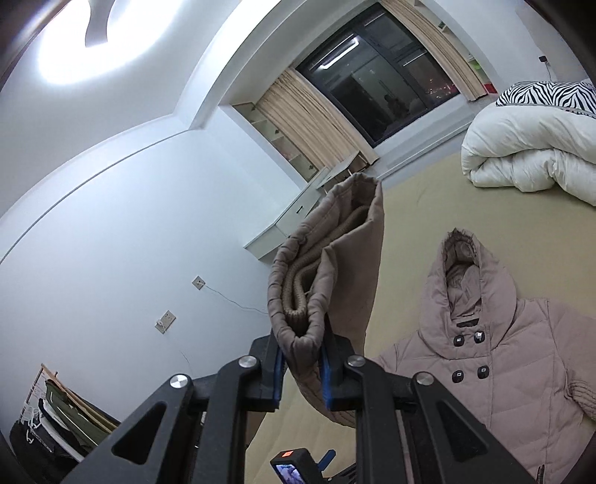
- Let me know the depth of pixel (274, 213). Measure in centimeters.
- 261.2 cm or so.
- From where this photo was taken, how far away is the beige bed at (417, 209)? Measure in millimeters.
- Its depth is about 958 mm.
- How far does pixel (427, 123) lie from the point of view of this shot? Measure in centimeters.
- Roughly 219.4 cm from the viewpoint.
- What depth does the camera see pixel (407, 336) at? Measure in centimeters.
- That's 51.0 cm.
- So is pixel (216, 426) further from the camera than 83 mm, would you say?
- No
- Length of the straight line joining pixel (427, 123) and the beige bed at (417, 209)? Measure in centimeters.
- Just about 221.2 cm.
